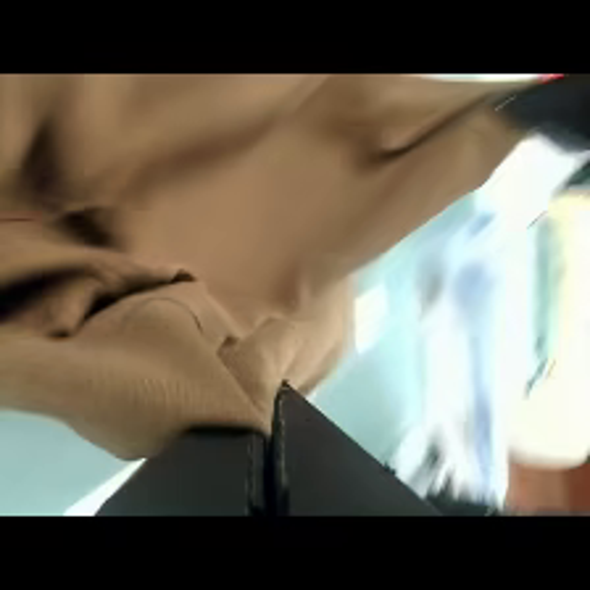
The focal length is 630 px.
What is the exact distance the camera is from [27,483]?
313 mm

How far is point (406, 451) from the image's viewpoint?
674 millimetres

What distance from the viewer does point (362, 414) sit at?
607 mm

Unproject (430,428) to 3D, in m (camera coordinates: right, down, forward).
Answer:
(0.177, 0.140, 0.719)

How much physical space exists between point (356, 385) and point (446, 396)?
0.661 ft

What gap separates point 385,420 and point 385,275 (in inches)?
5.80

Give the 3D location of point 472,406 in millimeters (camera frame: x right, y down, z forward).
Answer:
(250, 129, 799)

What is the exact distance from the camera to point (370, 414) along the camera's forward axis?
2.029ft

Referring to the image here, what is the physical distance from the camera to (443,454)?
2.447 feet

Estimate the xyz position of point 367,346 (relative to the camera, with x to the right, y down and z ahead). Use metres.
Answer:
(0.089, 0.040, 0.612)

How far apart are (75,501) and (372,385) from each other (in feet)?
1.16

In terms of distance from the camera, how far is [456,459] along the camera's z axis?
77.0 cm

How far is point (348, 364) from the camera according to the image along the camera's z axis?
586 millimetres

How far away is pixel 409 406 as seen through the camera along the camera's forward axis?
685 mm

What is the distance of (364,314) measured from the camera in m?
0.61
